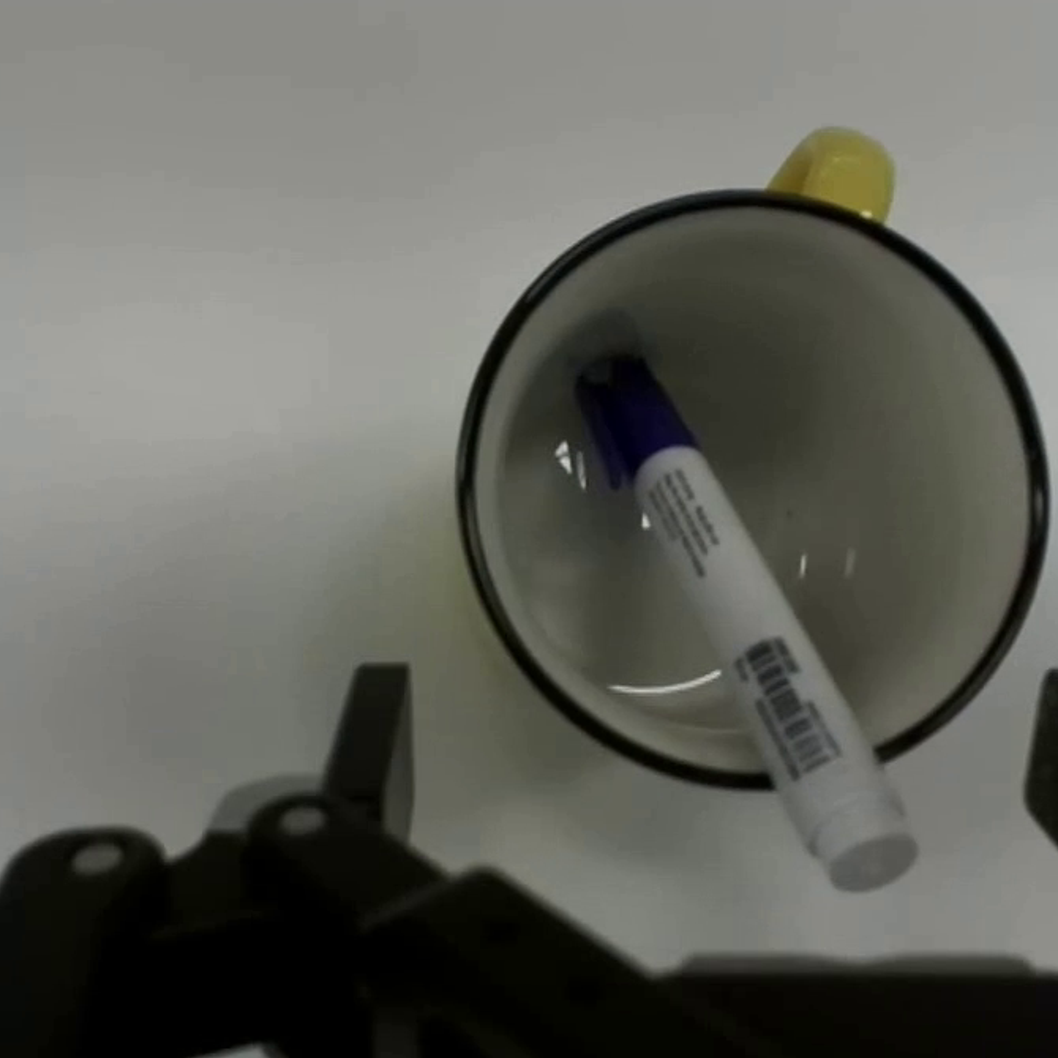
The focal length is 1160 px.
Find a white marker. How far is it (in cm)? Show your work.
Location: (752, 615)
Edges: (709, 639), (785, 599)
Apparent size = √((785 − 709)² + (639 − 599)²) = 86 px
Actual size ≈ 1.4 cm
Depth = focal length × actual size / apparent size = 1160 × 1.4 / 86 = 18.9 cm
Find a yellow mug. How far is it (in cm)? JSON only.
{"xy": [892, 395], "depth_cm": 20.8}
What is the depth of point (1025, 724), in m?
0.277
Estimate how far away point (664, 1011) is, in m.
0.082
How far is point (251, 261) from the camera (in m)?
0.263
